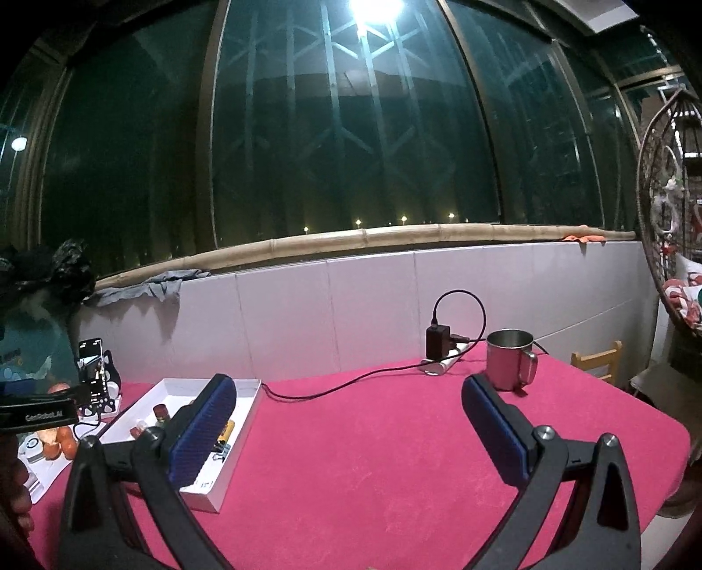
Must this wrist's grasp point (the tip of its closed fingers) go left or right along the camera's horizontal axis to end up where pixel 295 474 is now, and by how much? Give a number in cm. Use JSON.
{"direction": "left", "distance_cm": 7.1}

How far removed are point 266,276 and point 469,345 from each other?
499mm

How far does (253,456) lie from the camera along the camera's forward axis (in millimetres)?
330

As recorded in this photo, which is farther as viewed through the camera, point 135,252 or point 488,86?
point 488,86

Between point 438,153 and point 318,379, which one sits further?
point 438,153

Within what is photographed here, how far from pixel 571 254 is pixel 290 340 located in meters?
0.91

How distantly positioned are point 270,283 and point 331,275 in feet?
0.43

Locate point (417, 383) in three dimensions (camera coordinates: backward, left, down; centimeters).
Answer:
(-49.8, -13.4, 17.2)

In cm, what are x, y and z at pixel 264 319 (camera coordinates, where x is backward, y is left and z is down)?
(-55.7, 18.0, 5.1)

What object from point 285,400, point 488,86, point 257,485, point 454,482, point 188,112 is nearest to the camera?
point 454,482

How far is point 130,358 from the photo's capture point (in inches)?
20.22

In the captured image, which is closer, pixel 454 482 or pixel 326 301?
pixel 454 482

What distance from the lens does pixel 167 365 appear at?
0.53 metres

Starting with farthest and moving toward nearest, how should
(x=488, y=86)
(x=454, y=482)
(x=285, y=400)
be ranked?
1. (x=488, y=86)
2. (x=285, y=400)
3. (x=454, y=482)

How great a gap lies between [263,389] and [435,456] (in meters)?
0.38

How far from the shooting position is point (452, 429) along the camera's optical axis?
34.5 cm

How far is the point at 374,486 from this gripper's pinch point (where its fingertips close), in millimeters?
237

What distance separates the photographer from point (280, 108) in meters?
0.64

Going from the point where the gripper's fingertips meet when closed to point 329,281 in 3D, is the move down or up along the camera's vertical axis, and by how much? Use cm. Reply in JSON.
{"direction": "up", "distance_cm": 6.7}

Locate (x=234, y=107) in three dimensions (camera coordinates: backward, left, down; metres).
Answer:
(-0.608, 0.342, -0.564)

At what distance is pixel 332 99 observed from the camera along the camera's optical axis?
652mm

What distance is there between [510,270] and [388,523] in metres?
0.66

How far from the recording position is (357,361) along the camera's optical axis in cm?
60.0

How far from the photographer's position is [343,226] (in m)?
0.72

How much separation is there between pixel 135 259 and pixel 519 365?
3.124 feet

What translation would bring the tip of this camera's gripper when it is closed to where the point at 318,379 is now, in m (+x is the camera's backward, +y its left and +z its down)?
(-0.442, 0.068, 0.147)

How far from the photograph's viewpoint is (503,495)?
201 mm
